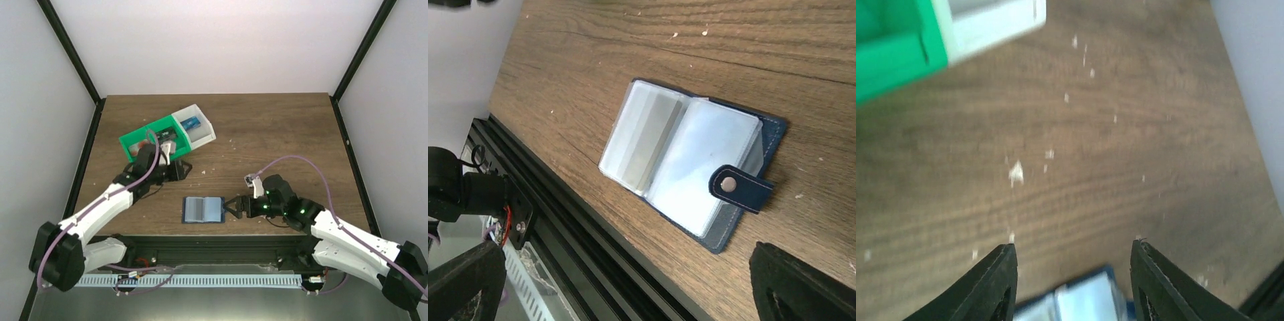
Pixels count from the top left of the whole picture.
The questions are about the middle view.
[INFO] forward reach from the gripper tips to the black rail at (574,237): 18.1 cm
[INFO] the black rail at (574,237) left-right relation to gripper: Left
